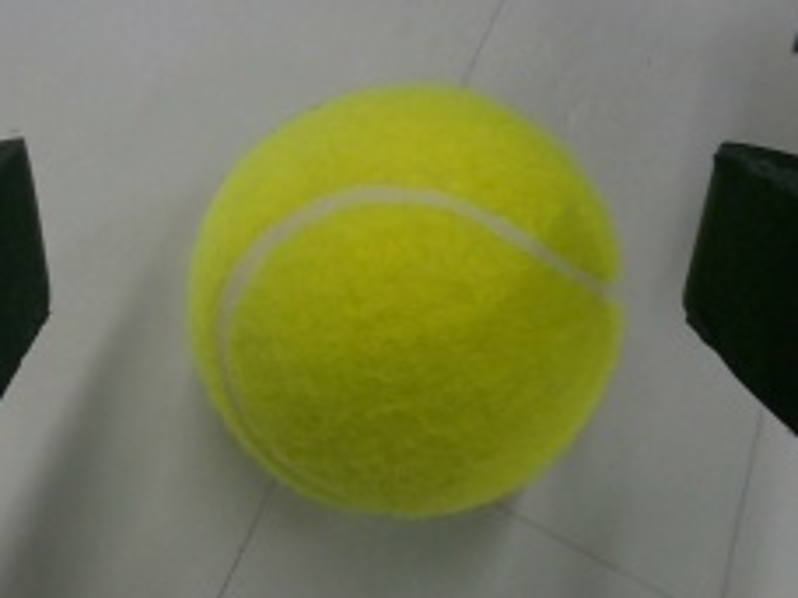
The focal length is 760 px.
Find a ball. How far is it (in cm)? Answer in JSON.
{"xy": [407, 299], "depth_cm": 9.3}
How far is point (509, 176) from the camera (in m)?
0.100
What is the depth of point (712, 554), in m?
0.157
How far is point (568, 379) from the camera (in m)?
0.100
